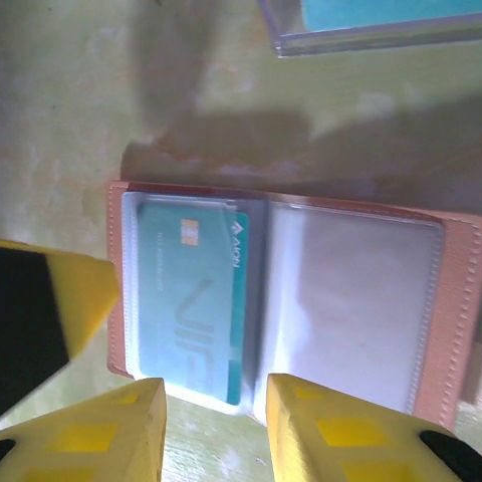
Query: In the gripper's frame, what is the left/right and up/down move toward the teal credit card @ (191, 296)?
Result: left by 0.9 cm and down by 2.2 cm
